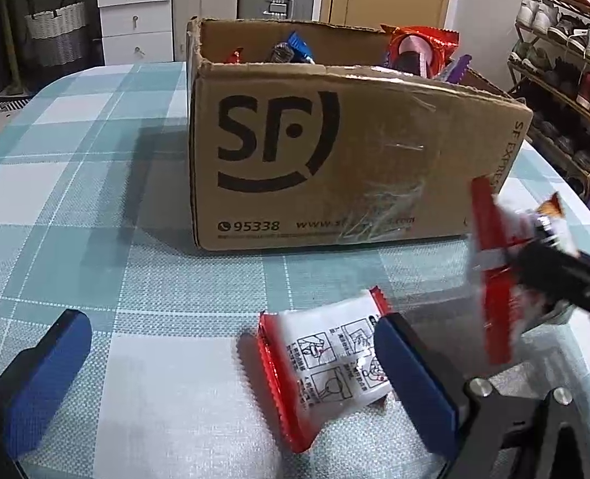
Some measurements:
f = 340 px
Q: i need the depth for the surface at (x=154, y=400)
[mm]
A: 133 millimetres or so.
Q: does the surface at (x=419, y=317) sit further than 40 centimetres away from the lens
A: no
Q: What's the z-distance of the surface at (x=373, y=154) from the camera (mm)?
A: It's 170 millimetres away.
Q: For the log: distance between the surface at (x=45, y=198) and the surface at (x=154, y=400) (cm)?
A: Somewhere around 17.8 centimetres.
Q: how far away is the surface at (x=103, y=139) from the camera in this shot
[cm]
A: 26.5 centimetres from the camera.
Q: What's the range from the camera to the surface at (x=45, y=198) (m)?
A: The surface at (x=45, y=198) sits about 0.205 metres away.
